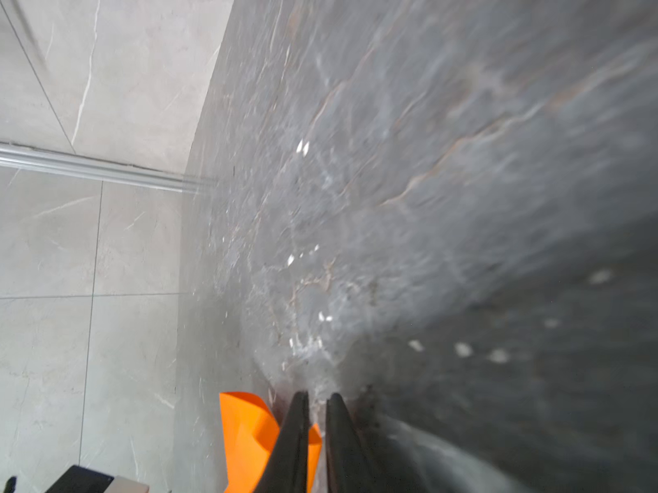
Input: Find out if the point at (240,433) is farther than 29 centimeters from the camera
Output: no
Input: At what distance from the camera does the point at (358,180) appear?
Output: 9.9 centimeters
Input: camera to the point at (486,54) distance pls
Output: 6.4 centimeters
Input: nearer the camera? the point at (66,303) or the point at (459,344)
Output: the point at (459,344)
